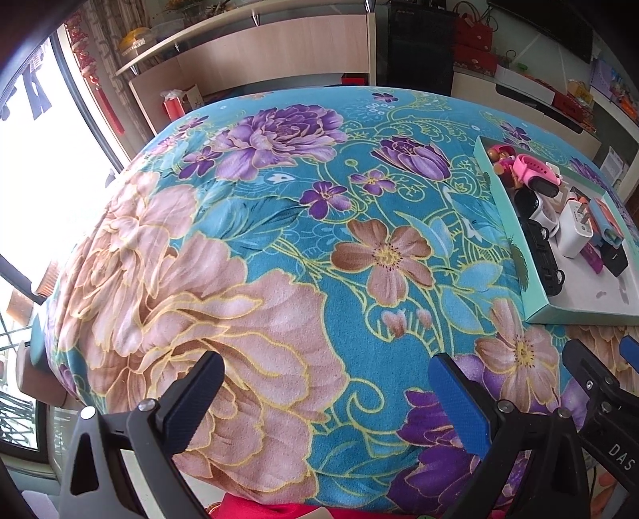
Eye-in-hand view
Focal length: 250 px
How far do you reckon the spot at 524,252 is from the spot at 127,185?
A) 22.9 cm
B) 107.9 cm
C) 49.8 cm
C)

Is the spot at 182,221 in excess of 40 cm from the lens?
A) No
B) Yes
A)

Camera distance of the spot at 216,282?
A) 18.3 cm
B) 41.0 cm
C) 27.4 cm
A)

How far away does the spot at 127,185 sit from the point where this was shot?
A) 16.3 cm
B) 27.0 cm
B)

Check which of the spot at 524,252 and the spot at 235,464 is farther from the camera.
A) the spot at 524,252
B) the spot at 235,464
A)

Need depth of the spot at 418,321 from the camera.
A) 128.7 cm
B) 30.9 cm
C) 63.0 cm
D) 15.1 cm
D)

